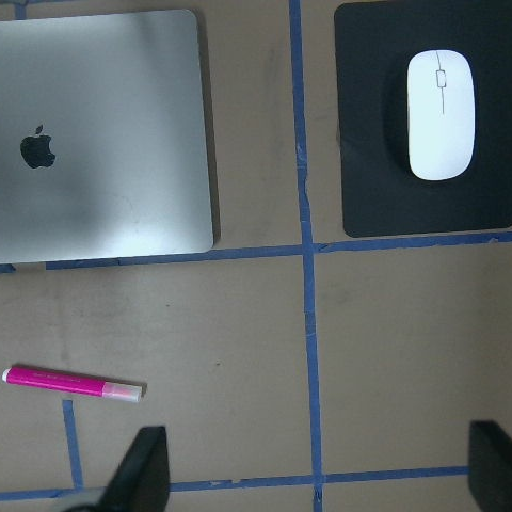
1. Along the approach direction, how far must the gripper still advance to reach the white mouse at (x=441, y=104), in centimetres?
28.4 centimetres along the approach axis.
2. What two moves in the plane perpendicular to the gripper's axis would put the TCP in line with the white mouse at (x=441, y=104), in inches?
Go 4.9 inches to the right and 6.3 inches up.
